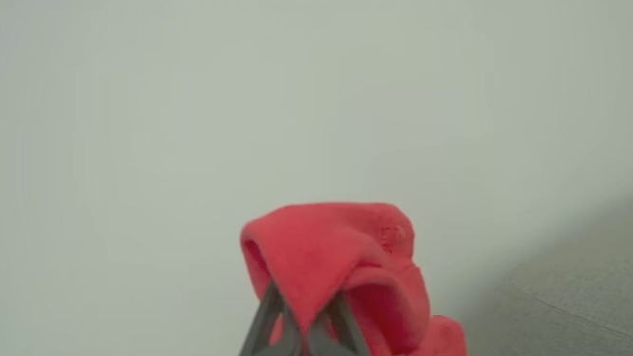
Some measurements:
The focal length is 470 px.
**Report the point-to-point distance between the red fabric at pixel (340, 259) and pixel (56, 343). Tell me briefly.**
0.35 metres

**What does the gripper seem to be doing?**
Holding a piece of cloth

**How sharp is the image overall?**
Soft and slightly blurry

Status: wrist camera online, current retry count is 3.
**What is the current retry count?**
The current retry count is 3.

**camera to pixel (56, 343) distance pls
Tell me briefly.**
Around 0.35 metres.

**Would you say pixel (552, 314) or pixel (583, 82) is farther from the camera? Answer in a sentence.**
Pixel (583, 82) is farther.

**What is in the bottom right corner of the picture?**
It is a grey, rounded surface that looks covered in fabric.

**For this image, determine the depth of the red fabric at pixel (340, 259). Answer in a sentence.**
It's about 0.10 metres away.

